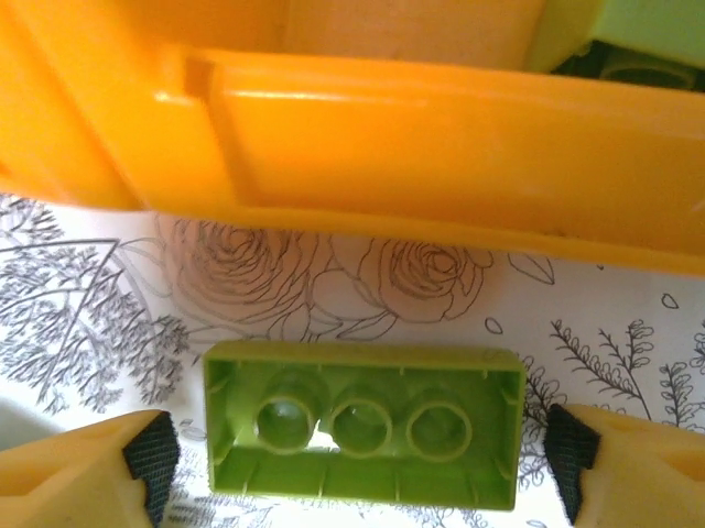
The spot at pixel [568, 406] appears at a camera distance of 9 centimeters.
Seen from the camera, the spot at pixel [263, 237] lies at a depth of 10 centimeters.
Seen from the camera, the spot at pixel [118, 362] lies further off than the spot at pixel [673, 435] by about 3 centimeters.
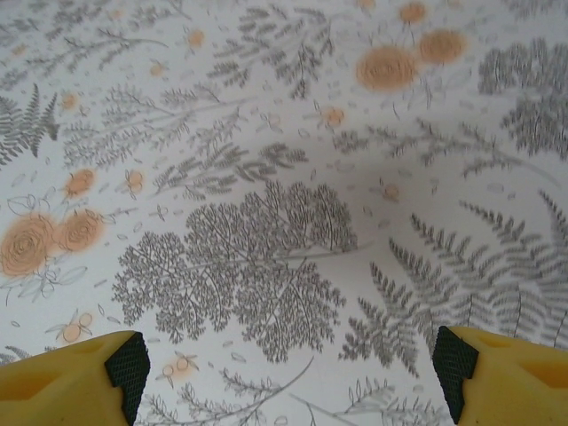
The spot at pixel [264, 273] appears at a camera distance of 21 centimeters.
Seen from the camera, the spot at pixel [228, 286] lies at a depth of 21 centimeters.
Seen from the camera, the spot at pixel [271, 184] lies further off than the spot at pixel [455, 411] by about 14 centimeters.
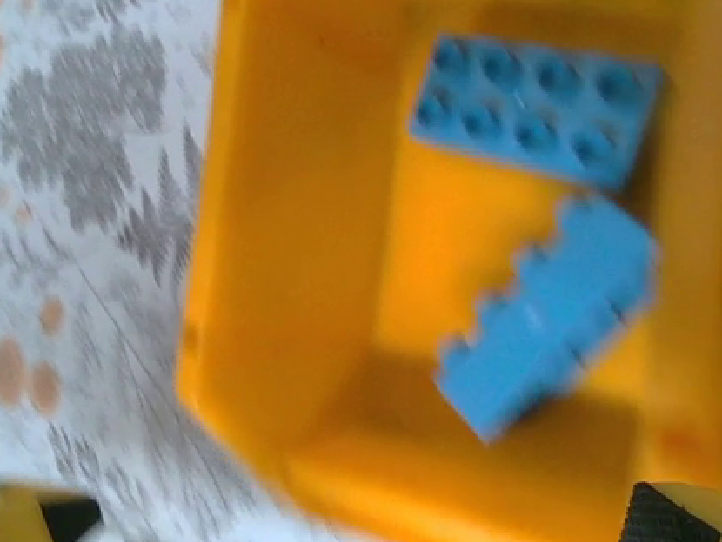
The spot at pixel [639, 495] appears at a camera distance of 10 centimeters.
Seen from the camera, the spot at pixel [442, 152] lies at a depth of 22 centimeters.
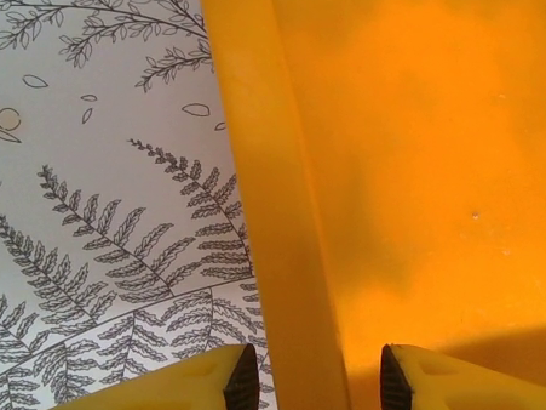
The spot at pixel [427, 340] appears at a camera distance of 14 centimeters.
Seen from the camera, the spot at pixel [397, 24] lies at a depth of 14 centimeters.
